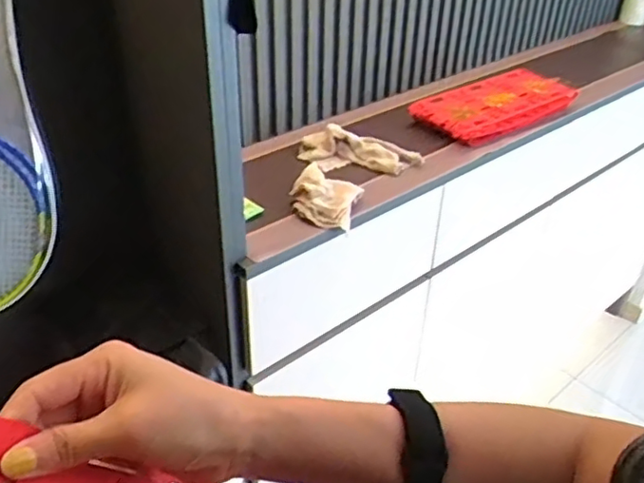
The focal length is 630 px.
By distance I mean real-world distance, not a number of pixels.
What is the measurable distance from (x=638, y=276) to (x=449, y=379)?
0.698 meters

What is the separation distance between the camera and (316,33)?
1.064 meters

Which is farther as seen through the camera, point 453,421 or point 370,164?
point 370,164

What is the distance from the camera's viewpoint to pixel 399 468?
13.93 inches

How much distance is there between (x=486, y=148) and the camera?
109.1cm

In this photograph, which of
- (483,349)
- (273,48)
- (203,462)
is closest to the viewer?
(203,462)

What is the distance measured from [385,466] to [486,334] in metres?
1.737

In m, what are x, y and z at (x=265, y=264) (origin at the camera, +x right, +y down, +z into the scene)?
(-0.073, 0.030, 0.810)

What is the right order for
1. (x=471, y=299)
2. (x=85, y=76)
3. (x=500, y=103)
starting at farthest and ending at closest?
(x=471, y=299)
(x=500, y=103)
(x=85, y=76)

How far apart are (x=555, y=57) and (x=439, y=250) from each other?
0.706 metres

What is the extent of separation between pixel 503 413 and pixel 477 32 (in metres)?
1.286

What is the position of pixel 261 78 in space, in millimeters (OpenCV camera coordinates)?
(-98, -263, 1017)

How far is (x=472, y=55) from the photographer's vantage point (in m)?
1.587

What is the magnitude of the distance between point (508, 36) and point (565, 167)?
1.865 feet

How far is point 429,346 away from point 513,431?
161.6 cm

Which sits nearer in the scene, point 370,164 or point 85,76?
point 85,76

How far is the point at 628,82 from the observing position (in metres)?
1.350

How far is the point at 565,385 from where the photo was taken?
212.4cm

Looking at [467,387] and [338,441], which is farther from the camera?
[467,387]

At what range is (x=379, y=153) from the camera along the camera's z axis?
3.304ft

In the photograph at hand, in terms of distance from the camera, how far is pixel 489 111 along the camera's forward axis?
3.700 feet

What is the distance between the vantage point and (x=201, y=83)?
0.679m

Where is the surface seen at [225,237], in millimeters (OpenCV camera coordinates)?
(-120, -5, 781)
